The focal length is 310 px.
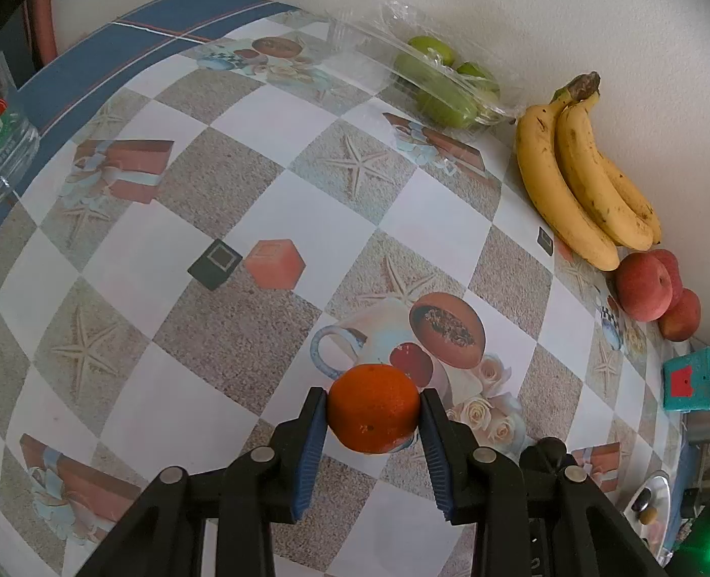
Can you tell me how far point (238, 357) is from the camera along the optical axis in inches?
5.44

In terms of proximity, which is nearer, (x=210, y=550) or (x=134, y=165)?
(x=210, y=550)

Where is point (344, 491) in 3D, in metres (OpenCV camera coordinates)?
(-0.006, 0.099, 0.128)

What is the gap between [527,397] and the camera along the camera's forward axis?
6.80 inches

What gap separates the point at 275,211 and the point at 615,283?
1.112 ft

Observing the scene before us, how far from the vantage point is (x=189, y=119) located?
0.558ft

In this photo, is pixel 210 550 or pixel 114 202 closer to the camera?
pixel 210 550

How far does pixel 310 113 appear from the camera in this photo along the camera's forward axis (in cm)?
19.6

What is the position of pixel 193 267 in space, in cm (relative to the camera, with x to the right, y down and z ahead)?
(-8.4, -1.2, 14.6)

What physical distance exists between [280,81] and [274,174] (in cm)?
10.3

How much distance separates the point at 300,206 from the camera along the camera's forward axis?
172mm

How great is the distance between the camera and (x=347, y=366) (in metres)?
0.151

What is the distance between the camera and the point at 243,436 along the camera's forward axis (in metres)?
0.126

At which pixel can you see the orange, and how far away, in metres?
(373, 409), 0.102 metres

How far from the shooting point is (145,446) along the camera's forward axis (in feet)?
0.360

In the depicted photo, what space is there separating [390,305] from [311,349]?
0.049m

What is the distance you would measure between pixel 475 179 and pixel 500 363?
5.54 inches

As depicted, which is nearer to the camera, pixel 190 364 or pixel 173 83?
pixel 190 364
